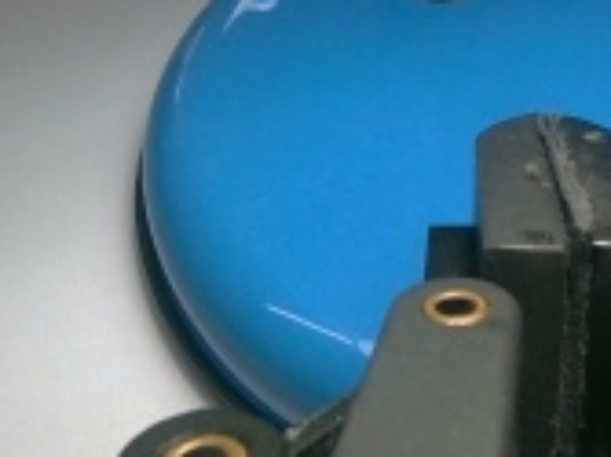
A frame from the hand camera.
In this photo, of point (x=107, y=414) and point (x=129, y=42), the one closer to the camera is point (x=107, y=414).
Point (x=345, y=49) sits 153 mm from the camera.
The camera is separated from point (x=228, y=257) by 130 mm.
